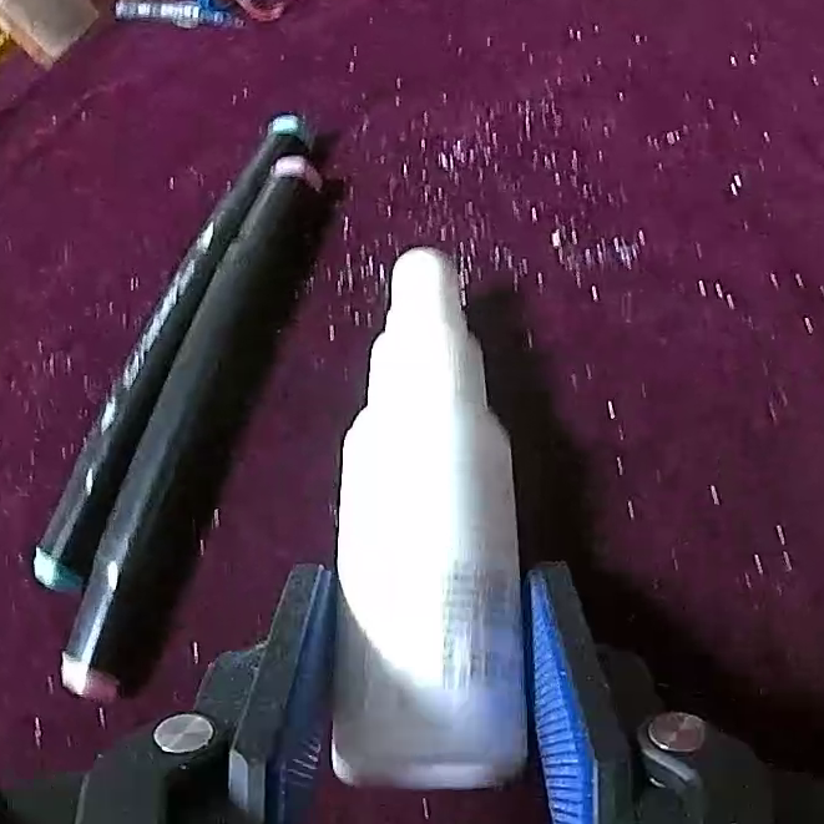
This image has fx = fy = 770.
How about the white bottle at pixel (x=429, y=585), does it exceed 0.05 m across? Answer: No.
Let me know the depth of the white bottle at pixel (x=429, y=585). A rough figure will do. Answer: 11 cm.
